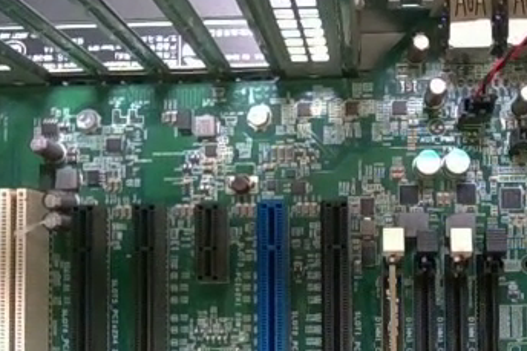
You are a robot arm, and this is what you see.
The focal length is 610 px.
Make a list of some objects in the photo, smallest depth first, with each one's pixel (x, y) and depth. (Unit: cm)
- cylindrical capacitor: [435, 91], 19.1 cm
- cylindrical capacitor: [51, 150], 19.9 cm

